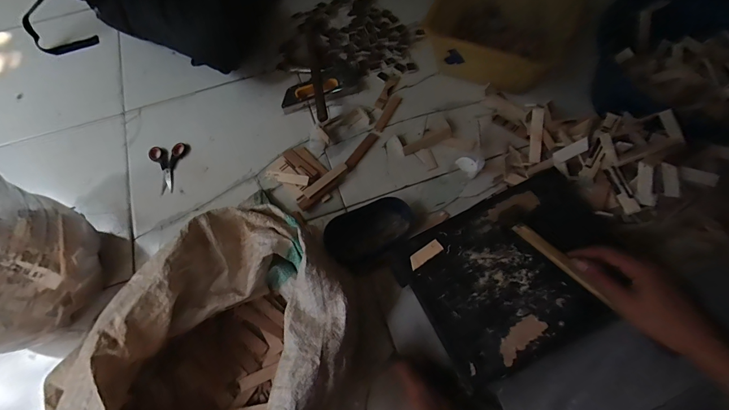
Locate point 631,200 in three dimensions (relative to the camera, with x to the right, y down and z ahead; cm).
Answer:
(38.1, -0.6, 51.5)

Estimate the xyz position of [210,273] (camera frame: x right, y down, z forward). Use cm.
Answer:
(-23.1, 10.3, 54.1)

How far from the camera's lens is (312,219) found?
0.672 m

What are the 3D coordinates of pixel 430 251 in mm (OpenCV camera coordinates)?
(91, 64, 494)

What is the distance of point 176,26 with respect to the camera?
0.684 metres

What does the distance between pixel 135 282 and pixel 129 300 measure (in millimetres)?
31

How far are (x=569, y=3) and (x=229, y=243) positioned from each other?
2.366 ft

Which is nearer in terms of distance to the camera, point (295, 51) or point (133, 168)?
point (133, 168)

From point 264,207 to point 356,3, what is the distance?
58.2 cm

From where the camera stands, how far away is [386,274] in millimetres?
614

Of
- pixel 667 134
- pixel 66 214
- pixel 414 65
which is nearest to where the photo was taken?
pixel 667 134

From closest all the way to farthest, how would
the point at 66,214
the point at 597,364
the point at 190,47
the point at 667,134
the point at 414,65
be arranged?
the point at 597,364, the point at 667,134, the point at 66,214, the point at 190,47, the point at 414,65

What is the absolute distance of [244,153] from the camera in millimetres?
735

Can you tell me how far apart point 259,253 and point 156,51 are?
0.654 m

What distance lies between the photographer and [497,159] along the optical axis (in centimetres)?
69.0

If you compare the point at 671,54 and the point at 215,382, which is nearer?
the point at 215,382

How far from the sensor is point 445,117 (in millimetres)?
716

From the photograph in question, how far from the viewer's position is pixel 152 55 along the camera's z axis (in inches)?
33.51

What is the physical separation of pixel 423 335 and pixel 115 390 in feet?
1.360

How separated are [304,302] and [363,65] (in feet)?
1.789

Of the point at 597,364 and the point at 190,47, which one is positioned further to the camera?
the point at 190,47

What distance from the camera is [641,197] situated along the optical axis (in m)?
0.515

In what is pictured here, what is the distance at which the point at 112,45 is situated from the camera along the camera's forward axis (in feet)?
2.860
